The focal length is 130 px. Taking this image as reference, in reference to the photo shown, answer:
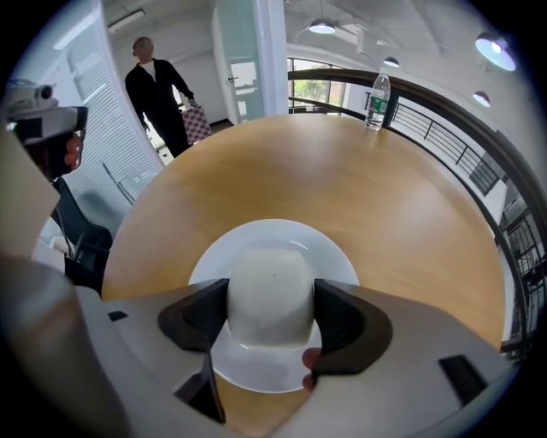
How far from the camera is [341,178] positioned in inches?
7.48

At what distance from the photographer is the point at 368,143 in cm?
26.9

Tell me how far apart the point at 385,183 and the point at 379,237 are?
0.387 feet

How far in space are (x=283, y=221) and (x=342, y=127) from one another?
41.1 centimetres

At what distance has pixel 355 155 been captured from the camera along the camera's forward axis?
23.2 centimetres

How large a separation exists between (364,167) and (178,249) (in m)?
0.329

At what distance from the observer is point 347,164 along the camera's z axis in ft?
0.694

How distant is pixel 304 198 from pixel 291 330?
14.7 centimetres

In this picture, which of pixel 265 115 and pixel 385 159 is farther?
pixel 265 115

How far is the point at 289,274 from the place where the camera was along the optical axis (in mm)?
75

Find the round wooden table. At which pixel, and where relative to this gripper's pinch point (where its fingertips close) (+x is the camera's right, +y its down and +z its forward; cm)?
(342,180), offset (11.7, -10.9, 8.0)

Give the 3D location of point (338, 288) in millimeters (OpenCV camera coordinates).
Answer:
(38, 43, 65)

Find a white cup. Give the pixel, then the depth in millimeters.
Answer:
(272,278), 73 millimeters

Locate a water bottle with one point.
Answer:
(376, 101)

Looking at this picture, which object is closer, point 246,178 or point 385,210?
point 385,210

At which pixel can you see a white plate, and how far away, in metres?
(334, 256), 0.115 metres

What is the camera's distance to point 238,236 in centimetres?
13.1

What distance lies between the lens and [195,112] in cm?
156.5

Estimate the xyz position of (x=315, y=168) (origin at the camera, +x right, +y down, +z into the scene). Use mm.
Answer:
(73, -80, 208)

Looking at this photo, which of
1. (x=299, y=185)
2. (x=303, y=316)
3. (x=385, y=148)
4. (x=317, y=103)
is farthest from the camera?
(x=317, y=103)

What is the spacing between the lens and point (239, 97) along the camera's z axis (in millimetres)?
1106
